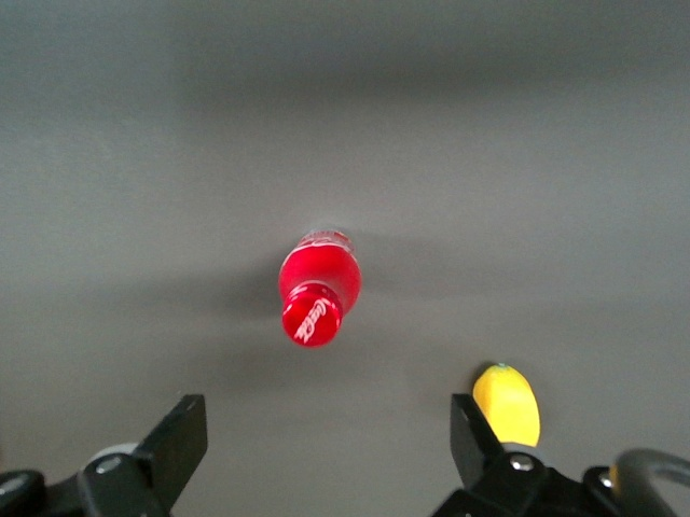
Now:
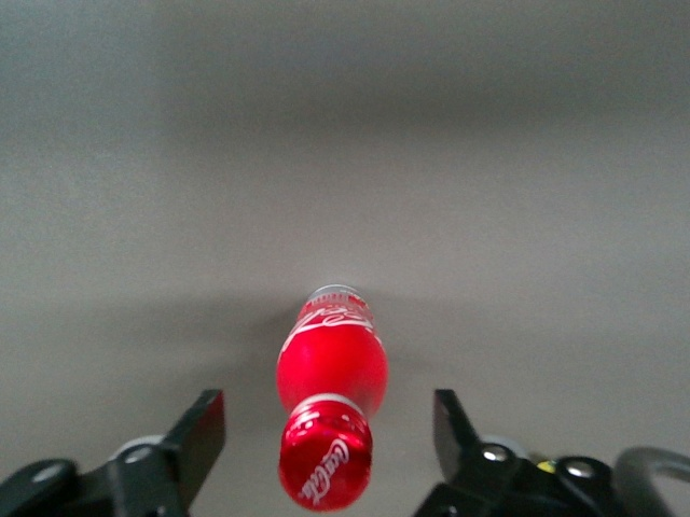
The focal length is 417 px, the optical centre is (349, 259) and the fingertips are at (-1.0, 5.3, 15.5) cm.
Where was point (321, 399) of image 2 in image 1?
[308, 283]
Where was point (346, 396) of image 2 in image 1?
[326, 281]
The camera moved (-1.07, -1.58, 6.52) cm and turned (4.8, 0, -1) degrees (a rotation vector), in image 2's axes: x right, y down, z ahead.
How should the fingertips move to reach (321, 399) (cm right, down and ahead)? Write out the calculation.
In image 1: (308, 283)
Lens distortion: small
Without the rotation = (308, 283) rotated by (-4.8, 0, 1) degrees = (307, 318)
Disparity in y = 318 - 399 = -81 px
Pixels from centre = 318 - 259 = 59 px
Depth = (focal length · move down - pixels from centre · move ahead) / disparity = (417 · (-1.58) - 59 · 6.52) / (-81) = (-658.86 - 384.68) / (-81) = -1043.54 / (-81) = 12.9 cm
Right of the camera = (x - centre x) · depth / focal length = (321 - 349) · 12.9 / 417 = -0.9 cm
Down from the camera = (y - centre y) · depth / focal length = (399 - 259) · 12.9 / 417 = 4.3 cm
From the fingertips = (right, down, depth) - fingertips = (-0.9, 4.3, 12.9) - (-1.0, 5.3, 15.5) = (0.1, -1.0, -2.6) cm
Would closing now pinch that exact spot? maybe
